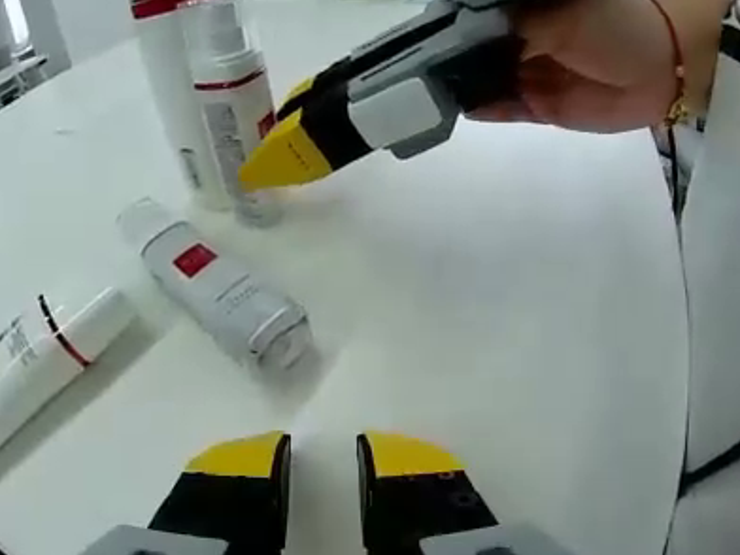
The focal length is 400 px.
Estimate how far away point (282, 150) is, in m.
0.16
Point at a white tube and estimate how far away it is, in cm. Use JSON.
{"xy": [53, 340], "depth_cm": 13.6}
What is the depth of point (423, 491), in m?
0.07
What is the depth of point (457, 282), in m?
0.17
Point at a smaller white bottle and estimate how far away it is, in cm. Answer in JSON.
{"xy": [257, 325], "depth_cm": 13.2}
